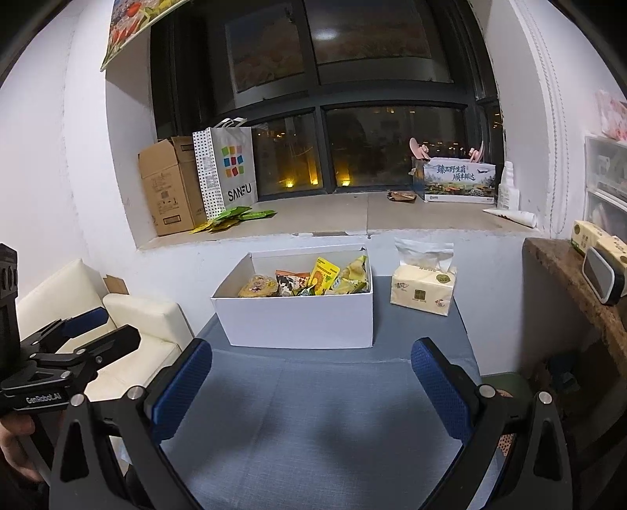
Input: which is deeper the packets at [321, 281] or the spot at pixel [260, 332]
Output: packets at [321, 281]
Input: Between the tissue pack at [423, 292] and the spot at pixel [390, 405], what's the distance? I need it in centimeters. Just the number.
Output: 24.0
Input: What depth would a depth sensor at the camera report for the spot at pixel [266, 102]? I need it in centimeters. Just the number.
Output: 93.1
Input: I need to know which is nearer the camera, the spot at pixel [237, 144] or the tissue pack at [423, 292].
Output: tissue pack at [423, 292]
Input: For this image, is the camera closer to the spot at pixel [390, 405] or not, when compared with the spot at pixel [491, 236]?
Output: yes
Input: the depth at the spot at pixel [437, 439]? I need it in centimeters. Just the number.
Output: 22.9
Input: Along the viewing direction, how far away is the spot at pixel [237, 217]? I need it in centimeters. Just the number.
Output: 84.8
